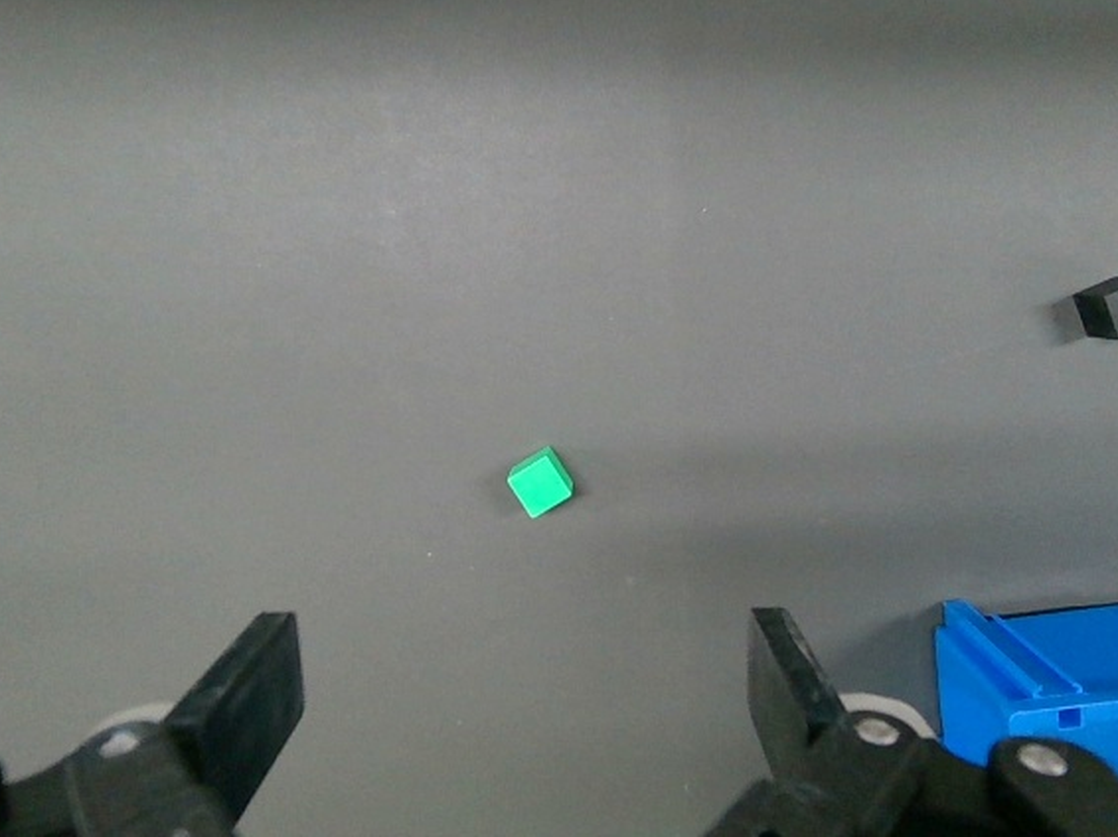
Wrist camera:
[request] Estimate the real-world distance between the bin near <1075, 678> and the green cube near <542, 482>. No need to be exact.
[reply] 39 centimeters
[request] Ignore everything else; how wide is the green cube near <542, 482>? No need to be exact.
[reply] 4 centimeters
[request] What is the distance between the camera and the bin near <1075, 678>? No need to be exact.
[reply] 52 centimeters
